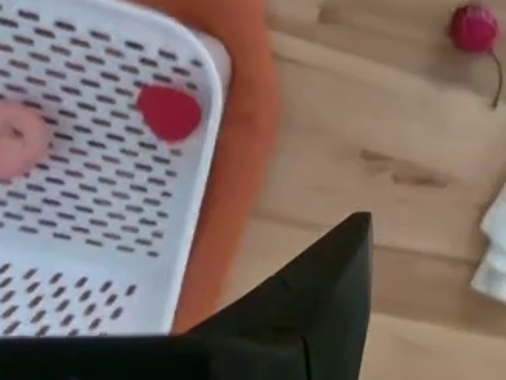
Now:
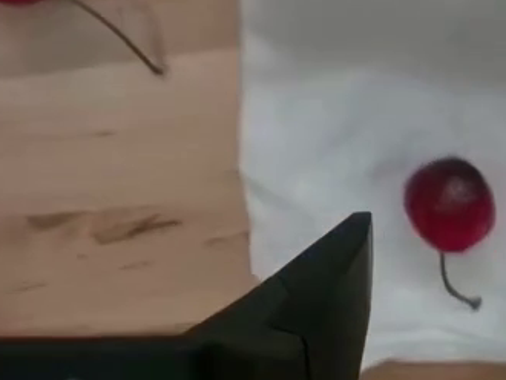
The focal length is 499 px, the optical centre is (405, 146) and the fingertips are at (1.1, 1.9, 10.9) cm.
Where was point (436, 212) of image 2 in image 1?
out of view
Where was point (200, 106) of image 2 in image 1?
[500, 131]
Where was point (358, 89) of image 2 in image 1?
out of view
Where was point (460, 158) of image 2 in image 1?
out of view
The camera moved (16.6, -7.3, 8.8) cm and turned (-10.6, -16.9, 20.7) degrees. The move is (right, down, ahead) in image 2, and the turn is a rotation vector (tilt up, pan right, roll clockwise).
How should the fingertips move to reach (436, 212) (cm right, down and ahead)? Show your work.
In image 1: out of view, so can't triangulate
Estimated depth ~ 12.3 cm
Right of the camera = (x - centre x) * depth / focal length = (436 - 405) * 12.3 / 499 = 0.8 cm
Down from the camera = (y - centre y) * depth / focal length = (212 - 146) * 12.3 / 499 = 1.6 cm
Offset = (right, down, depth) - fingertips = (0.8, 1.6, 12.3) - (1.1, 1.9, 10.9) = (-0.3, -0.3, 1.4) cm
Between the fingers? maybe
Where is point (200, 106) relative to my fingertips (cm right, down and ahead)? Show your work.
In image 1: (500, 131)
Lens distortion: small
With the camera's turn undone = (500, 131) rotated by (10.6, 16.9, -20.7) degrees = (638, -35)
Shift in x = 638 - 200 = 438 px
Pixels from centre = 638 - 405 = 233 px
Depth = (focal length * move right - pixels from centre * move ahead) / shift = (499 * 16.6 - 233 * 8.8) / 438 = (8283.4 - 2050.4) / 438 = 6233 / 438 = 14.2 cm
Right of the camera = (x - centre x) * depth / focal length = (200 - 405) * 14.2 / 499 = -5.8 cm
Down from the camera = (y - centre y) * depth / focal length = (106 - 146) * 14.2 / 499 = -1.1 cm
Offset = (right, down, depth) - fingertips = (-5.8, -1.1, 14.2) - (1.1, 1.9, 10.9) = (-6.9, -3.0, 3.3) cm
Between the fingers? no
